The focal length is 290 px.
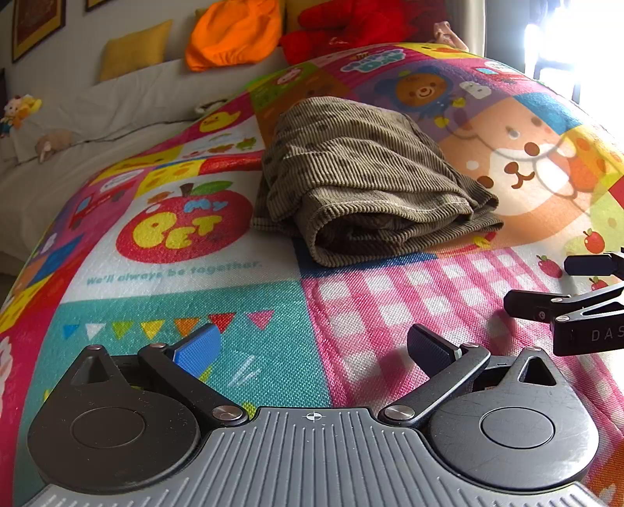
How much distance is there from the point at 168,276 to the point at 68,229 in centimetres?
32.2

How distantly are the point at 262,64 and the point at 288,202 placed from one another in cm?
90.5

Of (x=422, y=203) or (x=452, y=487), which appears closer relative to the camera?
(x=452, y=487)

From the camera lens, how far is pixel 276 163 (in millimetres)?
260

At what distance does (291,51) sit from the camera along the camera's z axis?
2.581ft

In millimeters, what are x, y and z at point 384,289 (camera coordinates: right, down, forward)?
(46, 19, 184)

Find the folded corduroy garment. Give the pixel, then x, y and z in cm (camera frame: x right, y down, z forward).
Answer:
[362, 179], at (3.7, -6.0, 21.3)

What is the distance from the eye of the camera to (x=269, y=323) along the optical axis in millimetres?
162

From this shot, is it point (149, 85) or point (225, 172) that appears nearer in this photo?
point (225, 172)

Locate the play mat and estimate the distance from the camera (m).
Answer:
(242, 311), 0.168 m

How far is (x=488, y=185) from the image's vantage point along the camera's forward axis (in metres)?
0.29

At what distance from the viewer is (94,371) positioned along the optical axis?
7.4 cm

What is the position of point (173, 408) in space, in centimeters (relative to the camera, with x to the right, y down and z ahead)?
(-3.4, 3.7, 5.9)

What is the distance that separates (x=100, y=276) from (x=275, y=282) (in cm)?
14.1

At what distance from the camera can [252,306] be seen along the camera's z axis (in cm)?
17.2

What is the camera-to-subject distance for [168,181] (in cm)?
32.3

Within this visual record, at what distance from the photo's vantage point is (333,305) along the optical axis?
174mm

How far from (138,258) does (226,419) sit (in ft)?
0.62

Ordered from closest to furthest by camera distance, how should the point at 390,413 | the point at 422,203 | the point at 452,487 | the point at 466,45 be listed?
the point at 452,487
the point at 390,413
the point at 422,203
the point at 466,45
